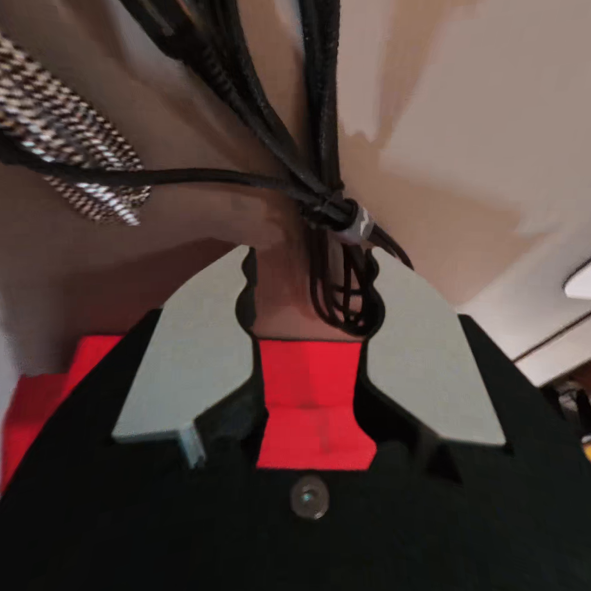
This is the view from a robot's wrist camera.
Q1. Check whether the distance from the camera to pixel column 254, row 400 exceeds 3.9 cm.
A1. Yes

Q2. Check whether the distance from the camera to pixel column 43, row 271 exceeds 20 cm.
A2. No

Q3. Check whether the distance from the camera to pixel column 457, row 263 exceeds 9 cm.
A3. Yes

